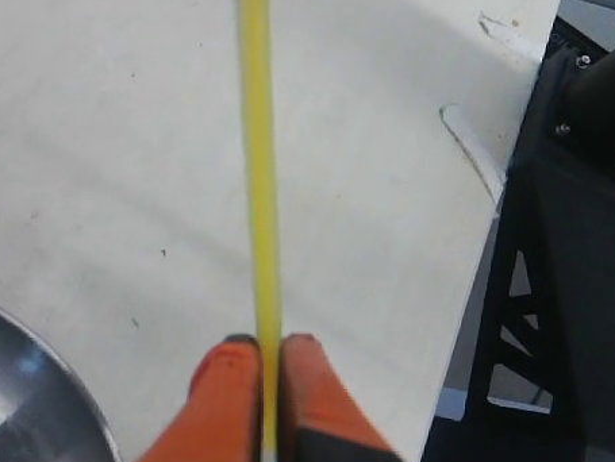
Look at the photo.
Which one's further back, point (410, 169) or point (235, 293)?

Point (410, 169) is the farther one.

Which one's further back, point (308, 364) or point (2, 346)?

Point (2, 346) is the farther one.

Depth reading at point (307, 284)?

That's 34.7 cm.

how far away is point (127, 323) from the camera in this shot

About 30.5 cm from the camera.

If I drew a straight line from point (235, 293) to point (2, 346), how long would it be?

Best guess: 10.9 cm.

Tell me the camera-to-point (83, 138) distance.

Depth: 33.0 cm.

